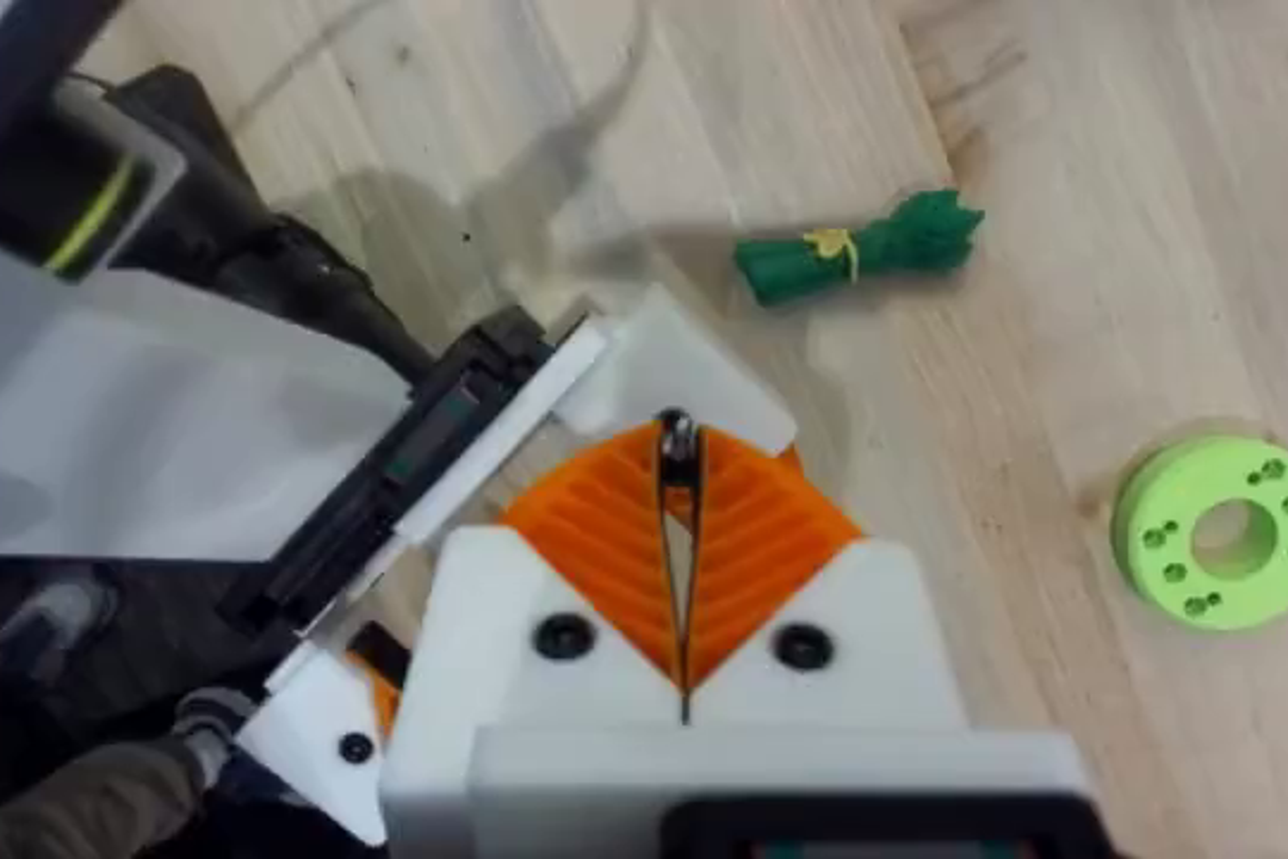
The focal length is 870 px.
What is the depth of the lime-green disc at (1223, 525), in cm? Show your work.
Real size ≈ 8.8 cm
Edge pixels: (1223, 437), (1223, 628)
Apparent size = 628 − 437 = 191 px
Distance = focal length × real size ÷ apparent size = 870 × 8.8 ÷ 191 = 40.1 cm
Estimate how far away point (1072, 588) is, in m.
0.41
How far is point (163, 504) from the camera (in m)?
0.17
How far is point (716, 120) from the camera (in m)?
0.38
